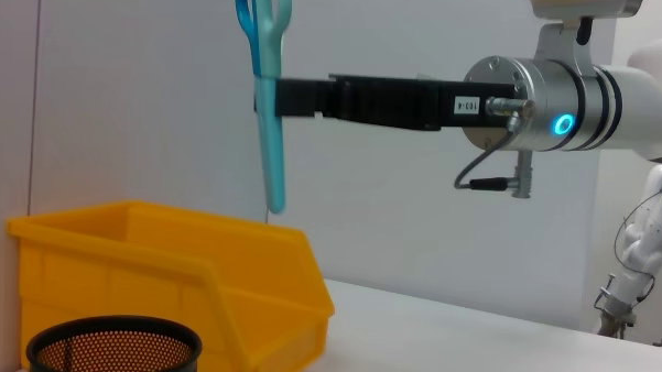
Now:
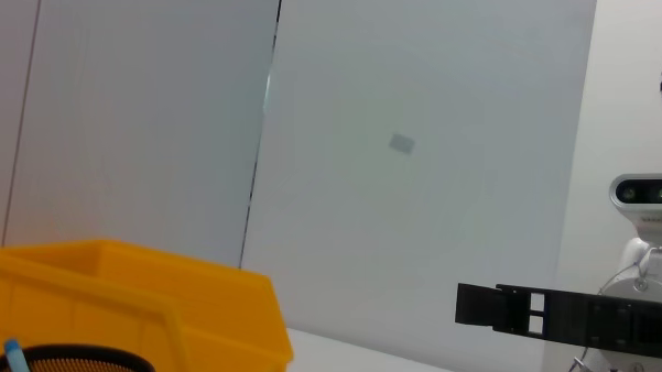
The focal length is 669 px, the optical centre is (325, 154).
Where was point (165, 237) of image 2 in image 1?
[191, 195]
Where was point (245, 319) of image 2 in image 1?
[282, 276]
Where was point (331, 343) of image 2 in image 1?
[365, 292]
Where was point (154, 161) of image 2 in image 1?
[174, 118]
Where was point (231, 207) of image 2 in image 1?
[255, 160]
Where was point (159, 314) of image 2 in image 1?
[197, 277]
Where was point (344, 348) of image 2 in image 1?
[379, 295]
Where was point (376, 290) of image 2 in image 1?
[408, 235]
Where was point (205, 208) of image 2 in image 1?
[228, 163]
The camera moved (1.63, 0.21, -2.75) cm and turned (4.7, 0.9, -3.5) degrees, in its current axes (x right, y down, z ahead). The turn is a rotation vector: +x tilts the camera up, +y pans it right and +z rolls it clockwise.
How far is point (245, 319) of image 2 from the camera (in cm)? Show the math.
Match in image 1: (282, 276)
Lens distortion: small
Corrected for the turn = (282, 276) rotated by (-4.7, -0.9, 3.5) degrees = (261, 331)
Disparity in x = 261 - 245 = 16 px
Pixels from centre = 261 - 325 = -64 px
Depth = (focal length * move right - pixels from centre * move ahead) / disparity = (669 * 1.63 - (-64) * (-2.75)) / 16 = (1090.47 - 176) / 16 = 914.47 / 16 = 57.2 cm
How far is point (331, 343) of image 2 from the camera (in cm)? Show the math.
Match in image 1: (365, 292)
Lens distortion: small
Corrected for the turn = (365, 292) rotated by (-4.7, -0.9, 3.5) degrees = (345, 352)
Disparity in x = 345 - 331 = 14 px
Pixels from centre = 345 - 325 = 20 px
Depth = (focal length * move right - pixels from centre * move ahead) / disparity = (669 * 1.63 - 20 * (-2.75)) / 14 = (1090.47 - (-55)) / 14 = 1145.47 / 14 = 81.8 cm
